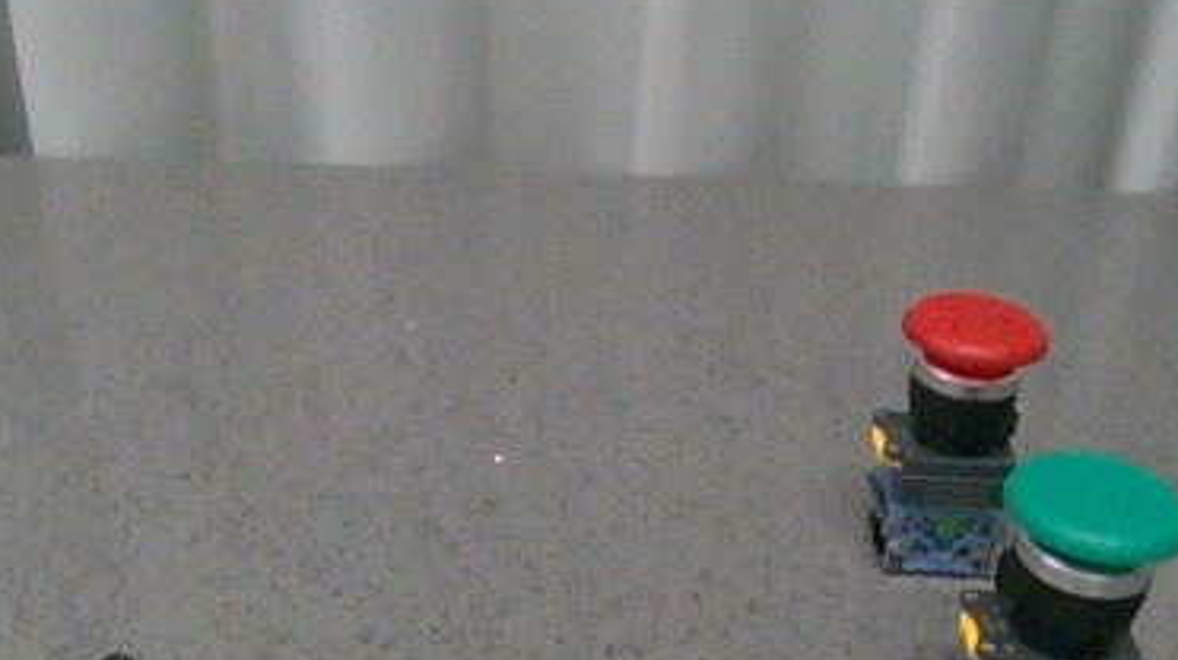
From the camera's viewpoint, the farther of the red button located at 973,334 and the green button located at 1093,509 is the red button.
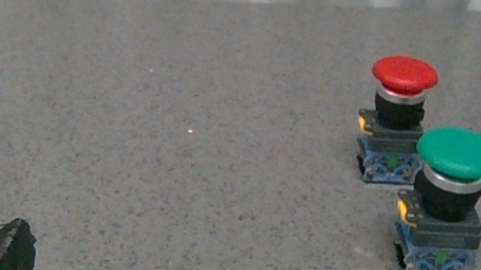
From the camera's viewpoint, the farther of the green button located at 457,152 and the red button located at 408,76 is the red button.
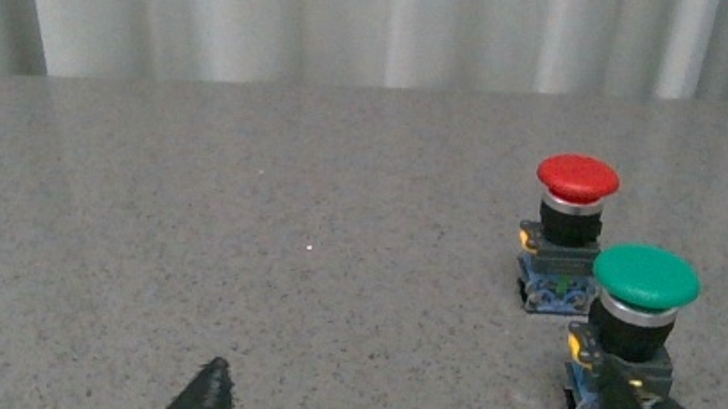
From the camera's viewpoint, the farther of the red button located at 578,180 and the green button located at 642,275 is the red button.
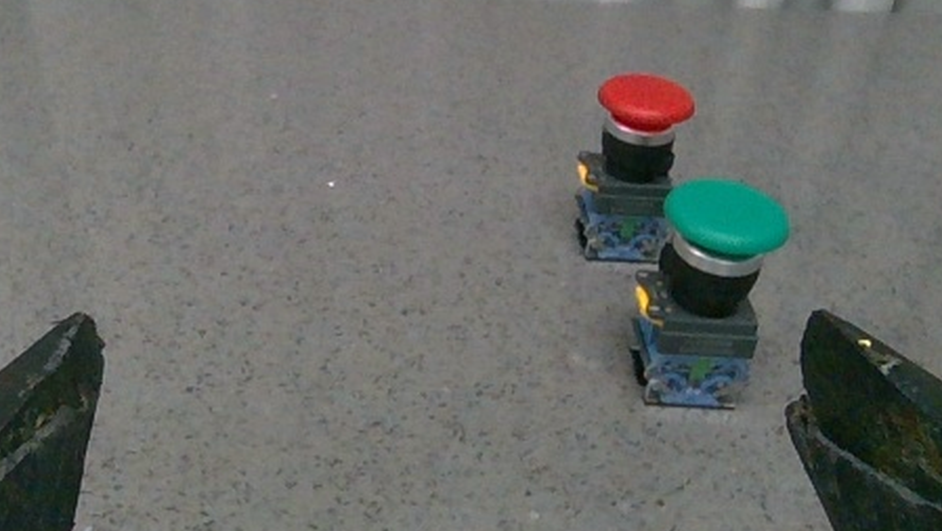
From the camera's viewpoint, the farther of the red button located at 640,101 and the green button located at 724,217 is the red button.
